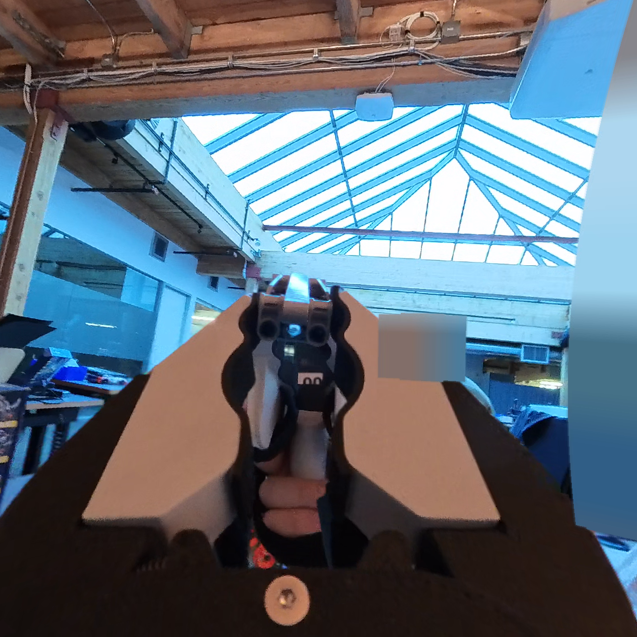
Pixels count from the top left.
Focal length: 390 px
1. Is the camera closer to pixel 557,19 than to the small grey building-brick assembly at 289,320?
No
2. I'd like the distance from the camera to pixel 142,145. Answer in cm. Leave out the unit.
423.9
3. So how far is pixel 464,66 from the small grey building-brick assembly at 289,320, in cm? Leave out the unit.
289.0
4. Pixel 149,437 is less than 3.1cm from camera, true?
No
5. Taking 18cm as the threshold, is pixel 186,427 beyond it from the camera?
No
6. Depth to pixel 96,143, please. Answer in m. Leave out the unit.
4.639
